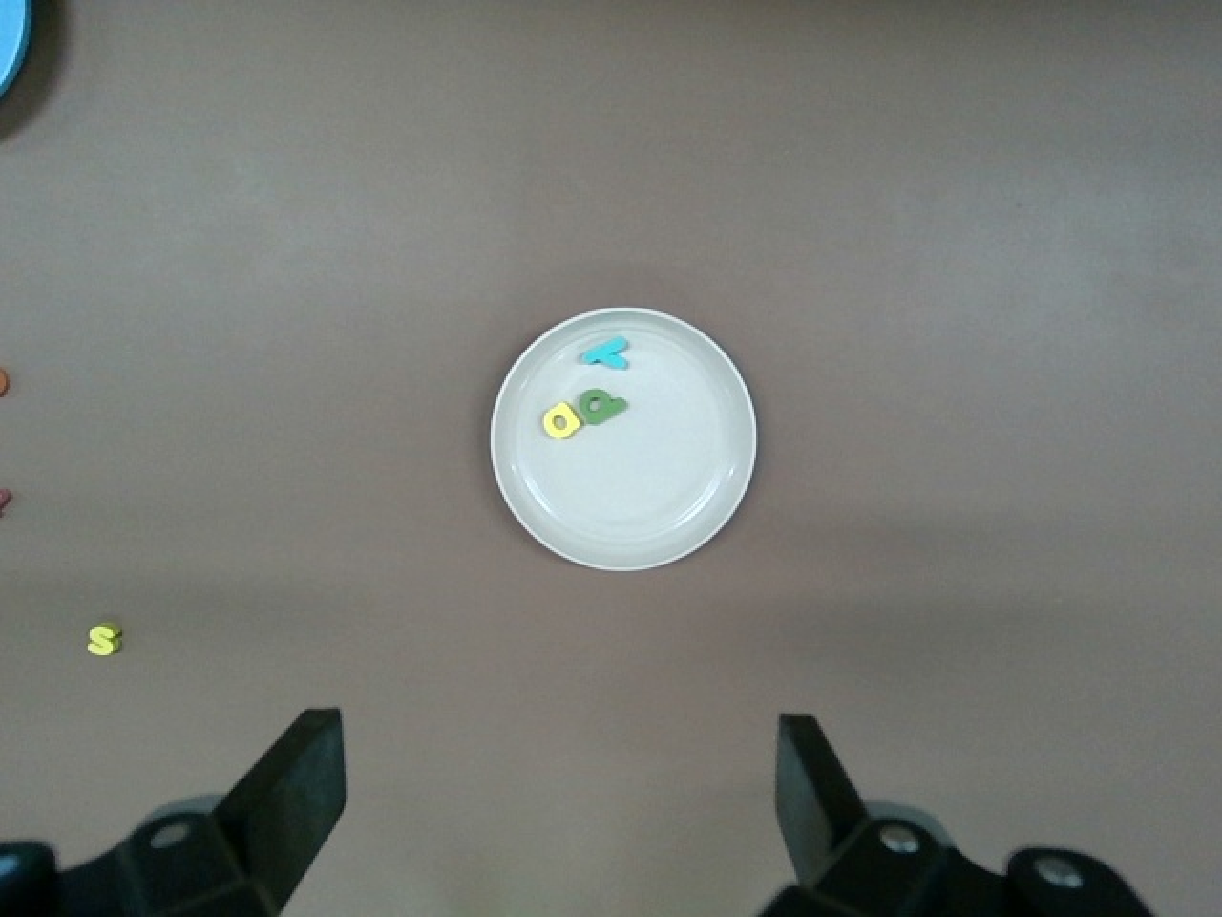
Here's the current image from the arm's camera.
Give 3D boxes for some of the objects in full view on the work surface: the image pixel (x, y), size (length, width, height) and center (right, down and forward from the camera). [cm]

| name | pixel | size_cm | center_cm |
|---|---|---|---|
| white plate | [648, 486] | [19.5, 19.5, 1.8] | [0.9, -1.3, 56.9] |

